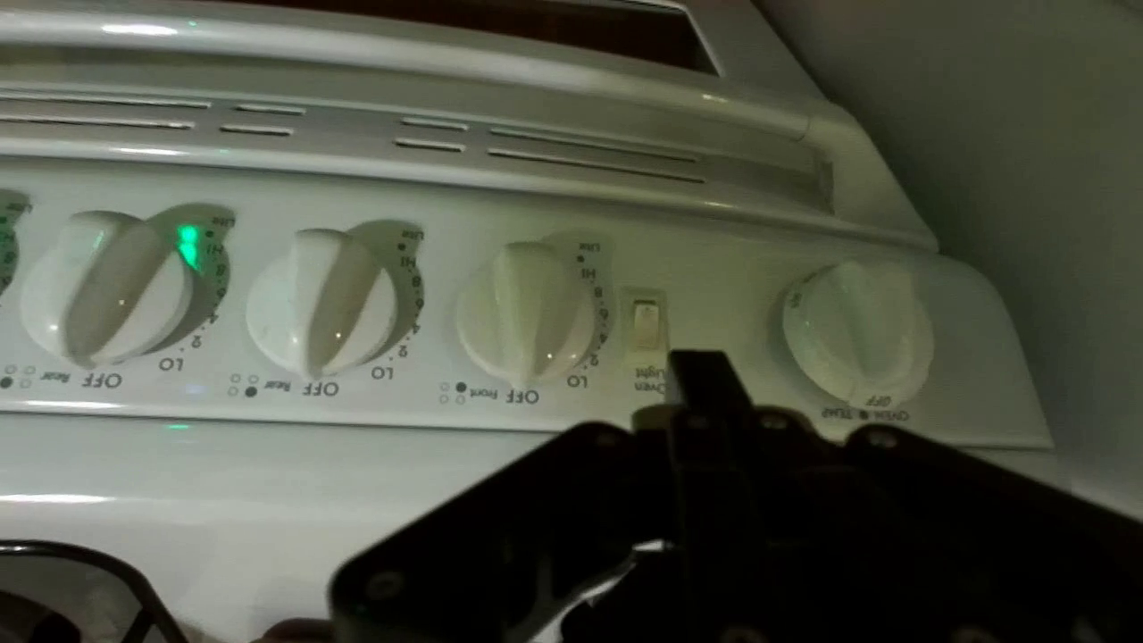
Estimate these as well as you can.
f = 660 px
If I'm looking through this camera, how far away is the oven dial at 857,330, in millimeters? 243 mm
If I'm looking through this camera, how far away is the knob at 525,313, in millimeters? 223 mm
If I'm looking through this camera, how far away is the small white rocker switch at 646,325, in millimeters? 255 mm
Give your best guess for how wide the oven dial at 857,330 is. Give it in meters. 0.050 m
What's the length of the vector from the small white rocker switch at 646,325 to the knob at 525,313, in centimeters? 5.5 cm
